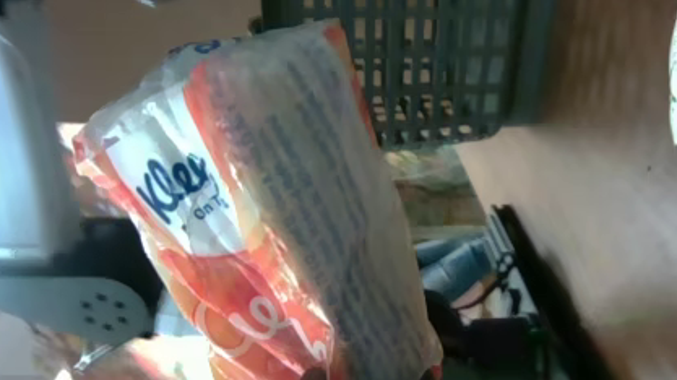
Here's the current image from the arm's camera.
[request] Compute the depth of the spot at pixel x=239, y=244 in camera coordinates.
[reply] 86 millimeters
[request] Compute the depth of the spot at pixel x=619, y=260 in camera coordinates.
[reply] 394 millimeters
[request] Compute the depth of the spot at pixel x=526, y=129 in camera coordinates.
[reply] 572 millimeters
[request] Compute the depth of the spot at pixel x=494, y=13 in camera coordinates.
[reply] 497 millimeters
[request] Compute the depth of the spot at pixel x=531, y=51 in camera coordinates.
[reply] 518 millimeters
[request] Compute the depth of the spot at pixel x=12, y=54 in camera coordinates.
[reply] 332 millimeters
